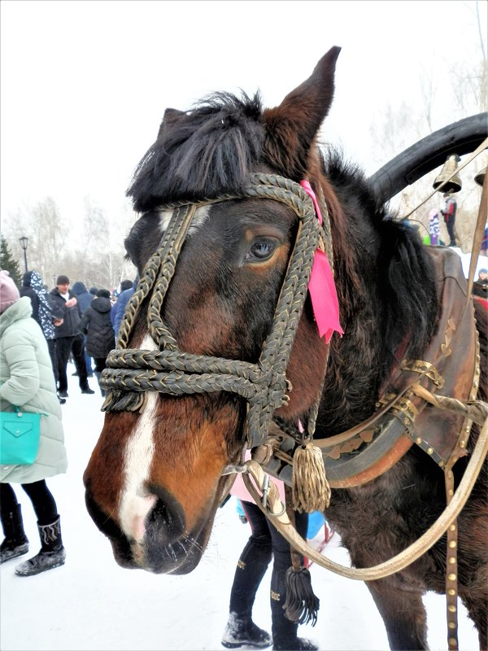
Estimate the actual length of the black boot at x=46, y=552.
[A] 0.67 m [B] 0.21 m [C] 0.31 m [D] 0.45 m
[C] 0.31 m
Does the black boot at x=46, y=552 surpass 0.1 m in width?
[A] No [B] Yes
[B] Yes
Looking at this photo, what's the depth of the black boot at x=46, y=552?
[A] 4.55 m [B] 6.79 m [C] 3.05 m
[C] 3.05 m
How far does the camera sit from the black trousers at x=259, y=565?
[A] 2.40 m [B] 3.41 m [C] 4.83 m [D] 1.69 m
[A] 2.40 m
